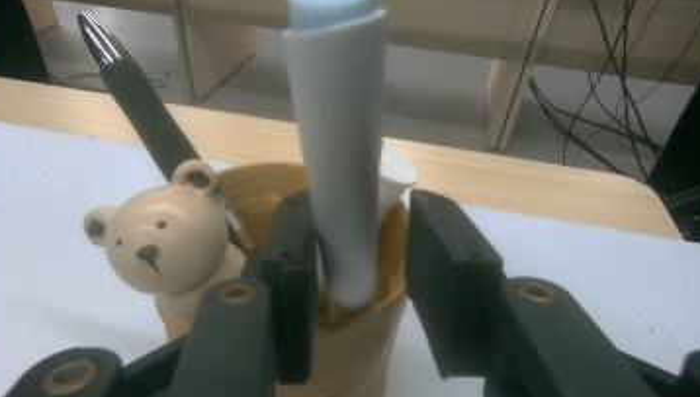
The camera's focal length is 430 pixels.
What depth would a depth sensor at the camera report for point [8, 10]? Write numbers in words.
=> One thousand eleven millimetres
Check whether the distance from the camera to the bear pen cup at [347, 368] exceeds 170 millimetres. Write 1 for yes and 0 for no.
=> 0
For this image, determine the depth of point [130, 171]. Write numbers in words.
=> Two hundred sixty-six millimetres
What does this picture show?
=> A dark gripper is around a pale tube-shaped object at a cup with a small bear figure on its side, on a white-topped table.
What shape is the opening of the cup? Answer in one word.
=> Round
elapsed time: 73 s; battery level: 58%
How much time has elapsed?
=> The elapsed time is 73 s.
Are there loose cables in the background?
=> Yes, on the right side.
